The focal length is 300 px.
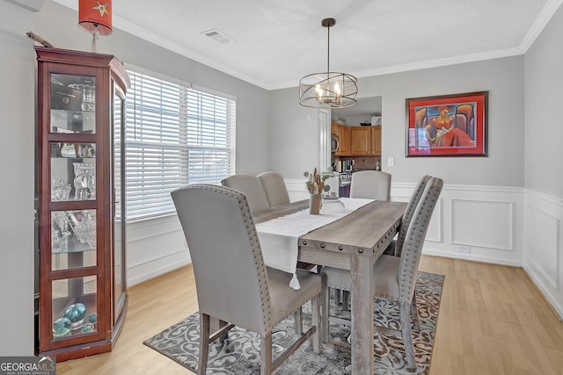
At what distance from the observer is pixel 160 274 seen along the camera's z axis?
10.7ft

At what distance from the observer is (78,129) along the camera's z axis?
1.91 metres

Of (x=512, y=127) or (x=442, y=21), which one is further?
(x=512, y=127)

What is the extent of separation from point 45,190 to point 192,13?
1.89 metres

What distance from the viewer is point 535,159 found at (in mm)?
3068

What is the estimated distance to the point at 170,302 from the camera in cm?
262

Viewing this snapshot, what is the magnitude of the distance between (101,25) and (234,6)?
1.05 m

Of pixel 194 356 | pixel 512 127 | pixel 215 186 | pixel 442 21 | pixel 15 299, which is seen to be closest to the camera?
pixel 15 299

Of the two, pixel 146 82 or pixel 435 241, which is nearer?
pixel 146 82

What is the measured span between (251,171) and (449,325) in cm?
324

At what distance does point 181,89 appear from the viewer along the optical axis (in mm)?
3469

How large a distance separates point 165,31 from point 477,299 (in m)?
3.86

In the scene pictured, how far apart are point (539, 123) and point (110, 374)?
4.04 meters

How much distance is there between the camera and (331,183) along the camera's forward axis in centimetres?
544

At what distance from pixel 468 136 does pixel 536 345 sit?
250 cm

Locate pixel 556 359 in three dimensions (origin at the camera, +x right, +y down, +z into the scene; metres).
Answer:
(1.66, 1.04, 1.82)

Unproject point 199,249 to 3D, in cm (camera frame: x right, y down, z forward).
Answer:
(-41, 31, 150)

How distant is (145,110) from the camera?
306 centimetres

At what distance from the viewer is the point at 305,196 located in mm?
4832

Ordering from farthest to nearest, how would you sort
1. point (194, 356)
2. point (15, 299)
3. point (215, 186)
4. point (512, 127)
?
point (512, 127) > point (194, 356) > point (215, 186) > point (15, 299)

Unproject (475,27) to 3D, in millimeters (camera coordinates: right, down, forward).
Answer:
(1893, -1563, 2941)

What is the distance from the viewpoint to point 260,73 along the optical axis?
4.39 meters

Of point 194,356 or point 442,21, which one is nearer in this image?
point 194,356
